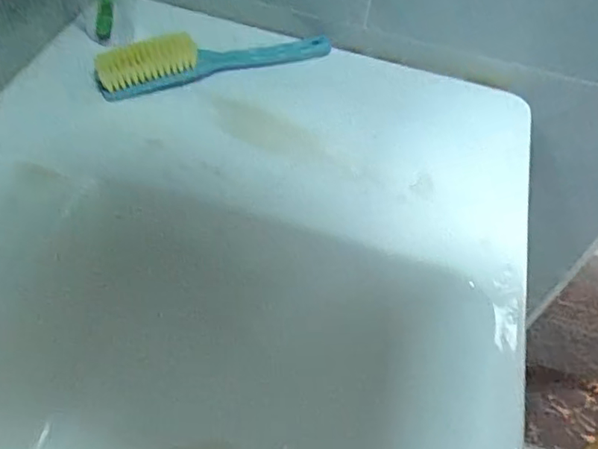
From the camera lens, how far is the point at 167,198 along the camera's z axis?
17.49 inches

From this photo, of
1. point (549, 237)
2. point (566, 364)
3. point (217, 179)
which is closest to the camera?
point (217, 179)

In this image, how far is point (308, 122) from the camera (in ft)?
1.67

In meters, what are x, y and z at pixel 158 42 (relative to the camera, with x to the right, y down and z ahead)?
(-0.123, -0.160, 0.487)

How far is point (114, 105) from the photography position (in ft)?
1.62

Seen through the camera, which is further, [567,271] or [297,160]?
[567,271]

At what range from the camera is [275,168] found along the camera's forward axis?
1.535 feet

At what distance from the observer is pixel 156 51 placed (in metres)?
0.49

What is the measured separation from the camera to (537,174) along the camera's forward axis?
0.65 meters

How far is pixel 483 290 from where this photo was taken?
0.42 metres

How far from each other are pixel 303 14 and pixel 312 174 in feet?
0.73

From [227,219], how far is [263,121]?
113 millimetres

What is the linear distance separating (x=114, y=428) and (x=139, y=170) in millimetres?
206

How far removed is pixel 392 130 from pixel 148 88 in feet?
0.75

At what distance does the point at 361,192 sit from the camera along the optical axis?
0.47 metres

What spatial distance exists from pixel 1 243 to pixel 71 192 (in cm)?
6.3

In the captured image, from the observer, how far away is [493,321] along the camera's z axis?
418 mm

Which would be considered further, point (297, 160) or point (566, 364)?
point (566, 364)

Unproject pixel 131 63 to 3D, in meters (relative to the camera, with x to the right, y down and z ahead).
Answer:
(-0.149, -0.143, 0.494)

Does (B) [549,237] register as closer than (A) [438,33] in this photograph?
No

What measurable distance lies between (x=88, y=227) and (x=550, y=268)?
0.60 metres

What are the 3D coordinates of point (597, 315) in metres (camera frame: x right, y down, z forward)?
(0.733, 0.224, 1.363)

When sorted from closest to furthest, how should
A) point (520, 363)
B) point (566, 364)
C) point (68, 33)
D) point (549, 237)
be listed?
point (520, 363) → point (68, 33) → point (549, 237) → point (566, 364)
